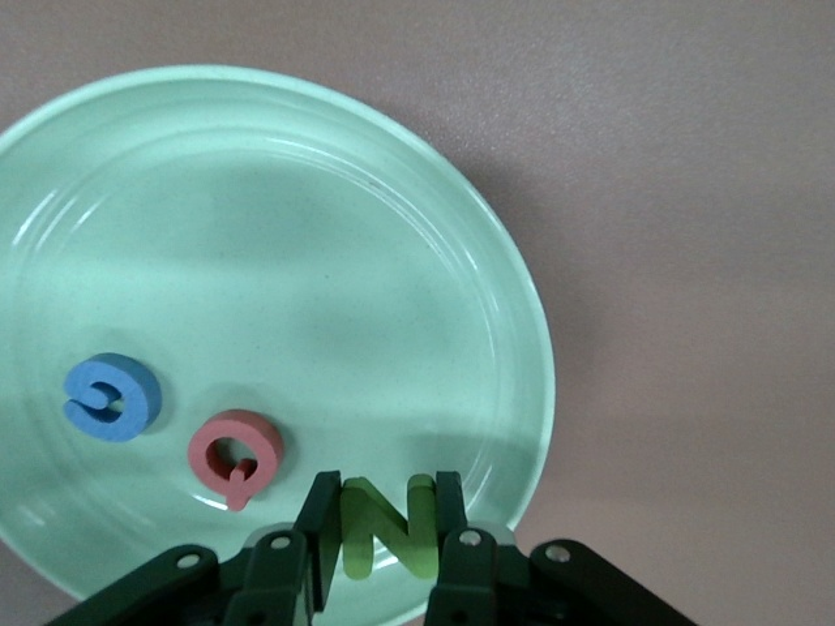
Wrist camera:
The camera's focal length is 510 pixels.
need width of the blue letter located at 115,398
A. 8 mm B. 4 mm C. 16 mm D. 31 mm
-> D
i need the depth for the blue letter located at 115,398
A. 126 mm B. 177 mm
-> B
